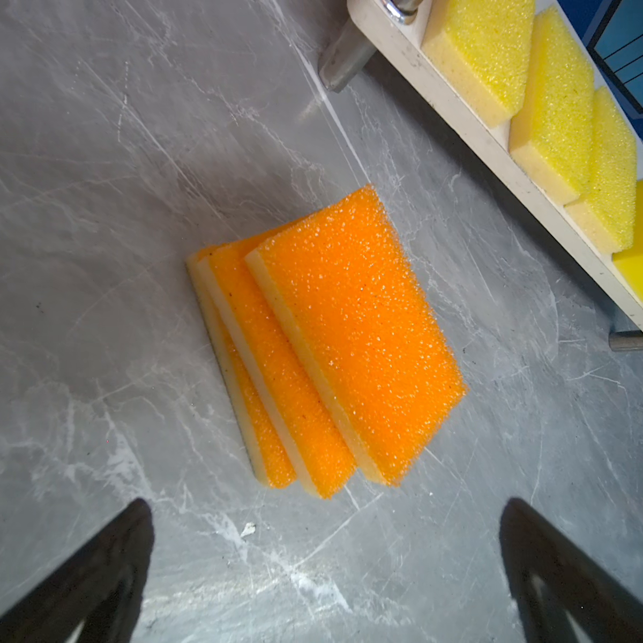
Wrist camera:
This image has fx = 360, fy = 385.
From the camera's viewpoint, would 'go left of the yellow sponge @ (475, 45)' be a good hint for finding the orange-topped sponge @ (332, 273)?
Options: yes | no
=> yes
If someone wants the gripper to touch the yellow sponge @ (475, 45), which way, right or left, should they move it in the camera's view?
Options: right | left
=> right
